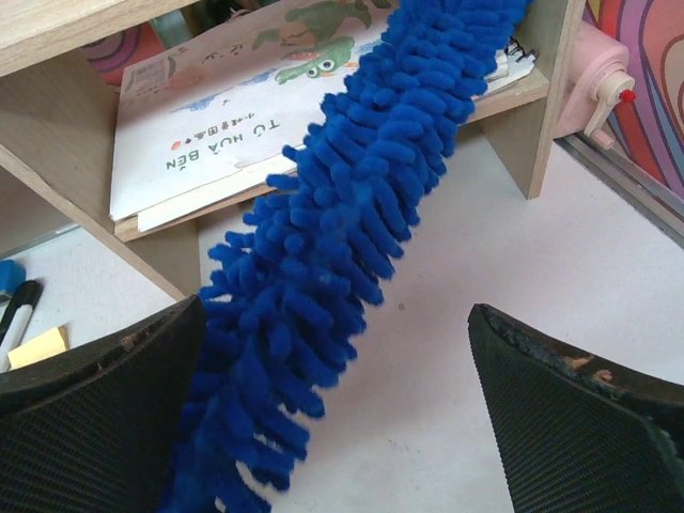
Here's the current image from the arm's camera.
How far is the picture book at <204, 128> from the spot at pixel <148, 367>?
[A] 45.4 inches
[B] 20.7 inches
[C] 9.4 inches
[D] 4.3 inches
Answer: [C] 9.4 inches
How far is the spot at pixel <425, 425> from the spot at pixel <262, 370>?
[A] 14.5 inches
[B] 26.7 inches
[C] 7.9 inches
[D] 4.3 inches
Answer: [C] 7.9 inches
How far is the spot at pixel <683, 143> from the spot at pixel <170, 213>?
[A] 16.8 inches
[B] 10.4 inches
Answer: [A] 16.8 inches
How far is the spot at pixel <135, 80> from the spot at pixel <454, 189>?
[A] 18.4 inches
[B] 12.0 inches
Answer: [B] 12.0 inches
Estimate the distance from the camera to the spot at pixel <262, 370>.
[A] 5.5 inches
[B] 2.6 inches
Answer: [A] 5.5 inches
